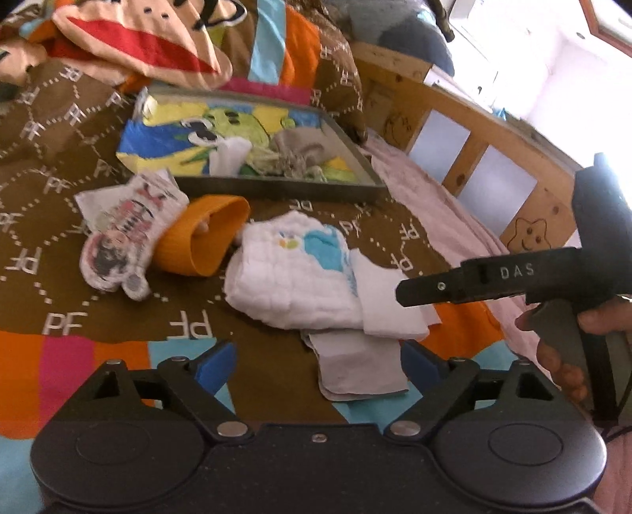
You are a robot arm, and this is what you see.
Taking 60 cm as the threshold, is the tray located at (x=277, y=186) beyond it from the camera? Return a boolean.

False

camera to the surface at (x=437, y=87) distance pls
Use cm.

61.2 cm.

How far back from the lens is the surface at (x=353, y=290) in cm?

24.5 cm.

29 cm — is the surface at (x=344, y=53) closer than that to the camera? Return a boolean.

False

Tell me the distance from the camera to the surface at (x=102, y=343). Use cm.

15.3 cm.

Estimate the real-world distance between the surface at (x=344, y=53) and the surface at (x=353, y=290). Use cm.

55.4 cm.

